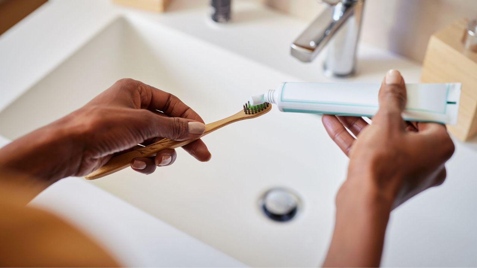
Input: Does the width of the chrome drain cover exceed 80 millimetres?
Output: no
Input: What's the span of the bamboo toothbrush along its longest direction?
Output: 197 millimetres
